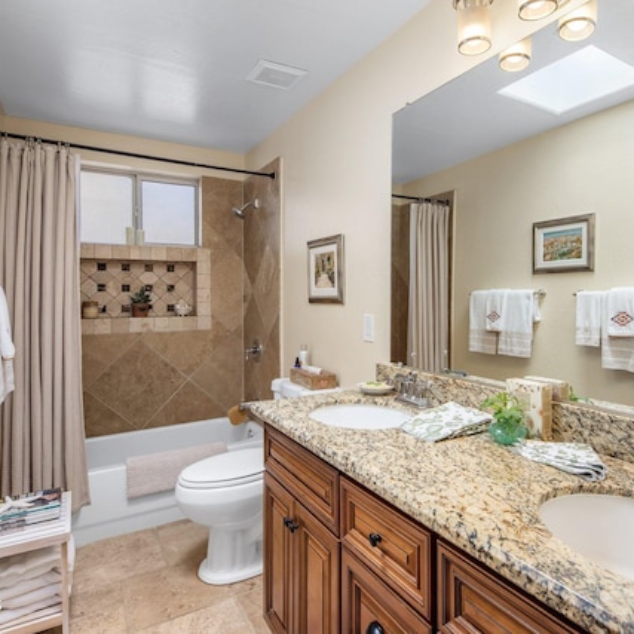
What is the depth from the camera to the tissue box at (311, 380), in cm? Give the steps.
Opposite edges: (289, 378), (338, 382)
Physical size parallel to the image plane ~ 26.2 cm
Size in the image = sqrt((338 - 289)**2 + (382 - 378)**2) = 49 px
Focal length ~ 440 px
Distance = focal length * physical size / size in the image = 440 * 26.2 / 49 = 235.3 cm
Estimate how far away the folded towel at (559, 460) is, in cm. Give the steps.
Opposite edges: (515, 444), (605, 473)
Physical size parallel to the image plane ~ 23.1 cm
Size in the image = sqrt((605 - 515)**2 + (473 - 444)**2) = 95 px
Distance = focal length * physical size / size in the image = 440 * 23.1 / 95 = 107.0 cm
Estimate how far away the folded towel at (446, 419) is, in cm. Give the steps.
Opposite edges: (403, 432), (489, 413)
Physical size parallel to the image plane ~ 27.1 cm
Size in the image = sqrt((489 - 403)**2 + (432 - 413)**2) = 88 px
Distance = focal length * physical size / size in the image = 440 * 27.1 / 88 = 135.5 cm
